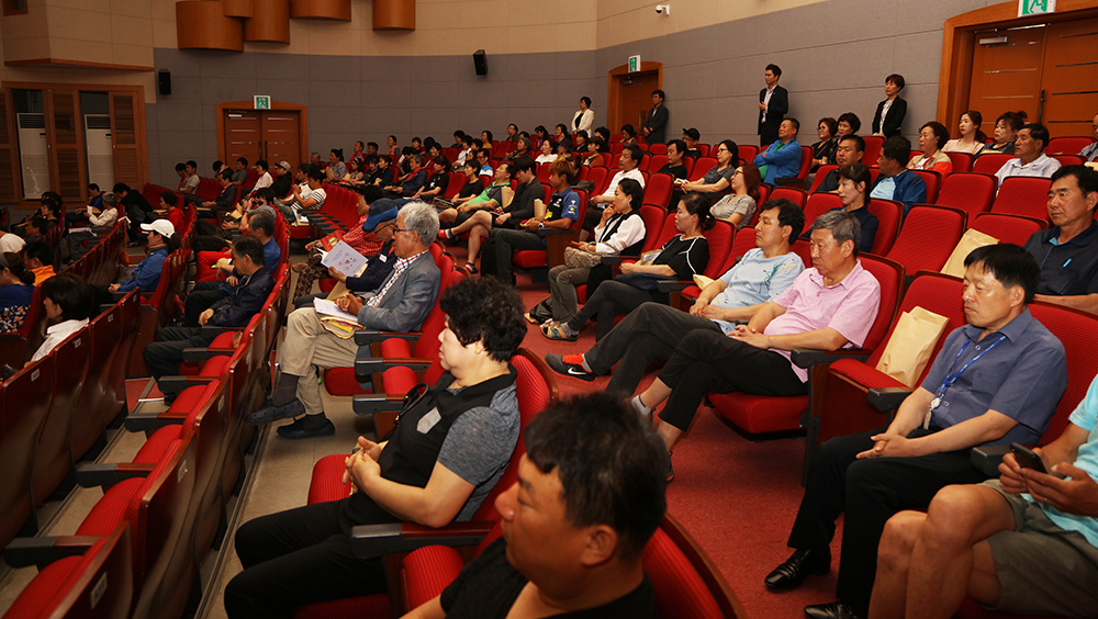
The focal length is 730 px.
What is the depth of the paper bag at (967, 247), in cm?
322.7
